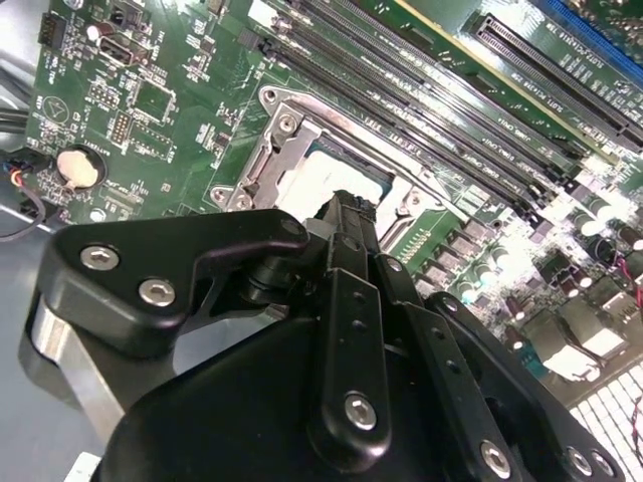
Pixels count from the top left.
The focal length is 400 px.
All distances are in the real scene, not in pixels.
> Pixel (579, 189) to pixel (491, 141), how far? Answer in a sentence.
It comes to 0.041 m.
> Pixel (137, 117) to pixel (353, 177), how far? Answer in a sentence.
It comes to 0.104 m.
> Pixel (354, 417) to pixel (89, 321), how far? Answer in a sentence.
It comes to 0.046 m.
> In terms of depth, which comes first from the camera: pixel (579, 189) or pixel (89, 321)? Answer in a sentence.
That would be pixel (89, 321).
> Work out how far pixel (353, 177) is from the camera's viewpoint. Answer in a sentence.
It's 0.183 m away.
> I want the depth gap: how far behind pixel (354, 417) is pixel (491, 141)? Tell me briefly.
About 0.115 m further away.
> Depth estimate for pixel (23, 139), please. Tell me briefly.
0.195 m or so.
